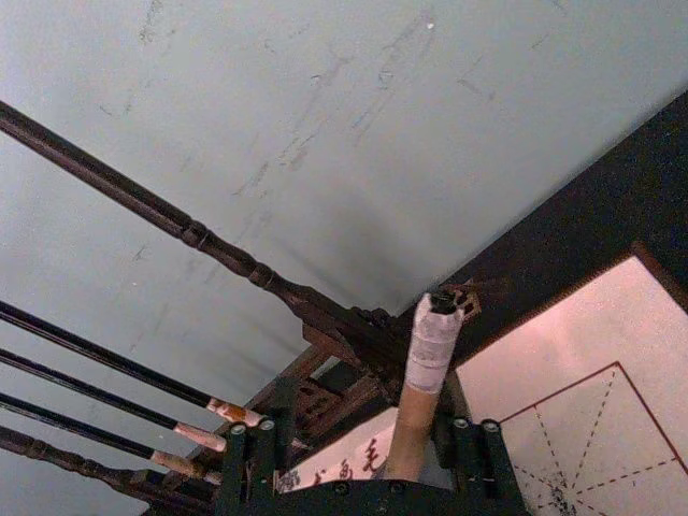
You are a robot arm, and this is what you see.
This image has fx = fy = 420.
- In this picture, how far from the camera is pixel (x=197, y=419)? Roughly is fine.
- Approx. 52 cm
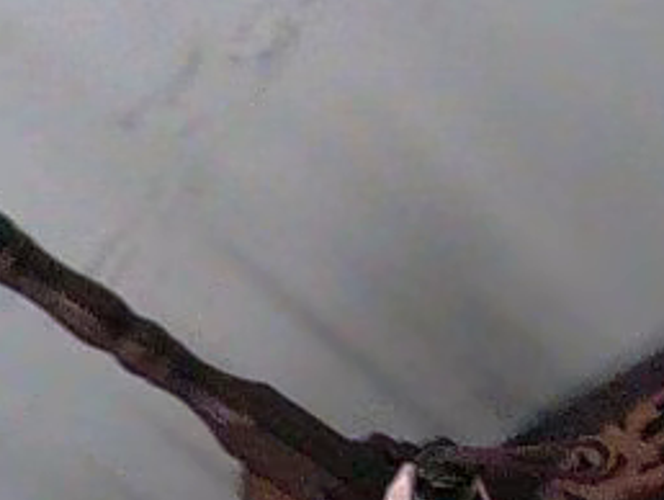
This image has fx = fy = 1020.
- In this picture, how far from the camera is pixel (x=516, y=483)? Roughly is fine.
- Approx. 32 cm
